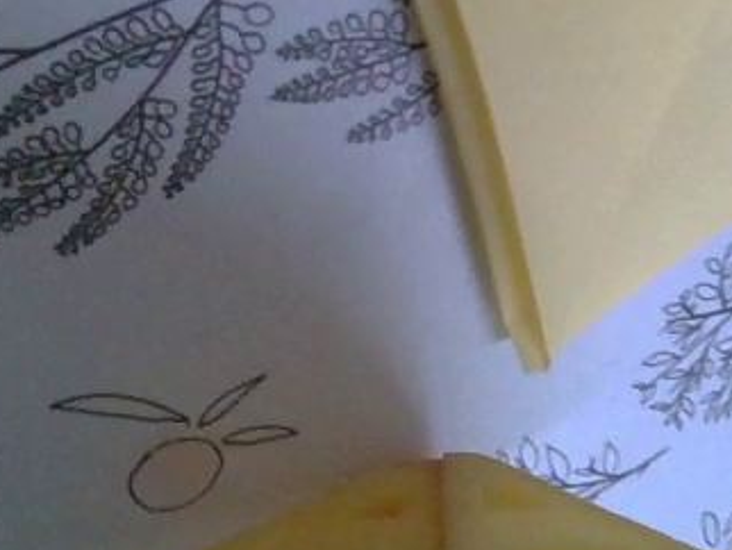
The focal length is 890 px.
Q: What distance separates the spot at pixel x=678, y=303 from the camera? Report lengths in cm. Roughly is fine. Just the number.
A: 10
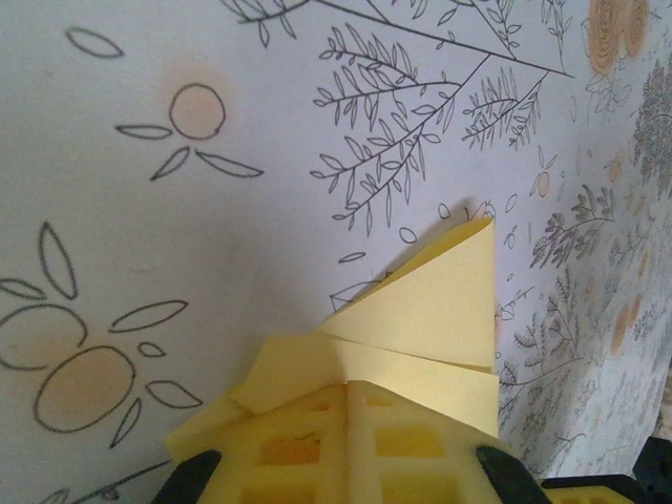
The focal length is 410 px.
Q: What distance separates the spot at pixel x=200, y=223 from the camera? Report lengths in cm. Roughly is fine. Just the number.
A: 6
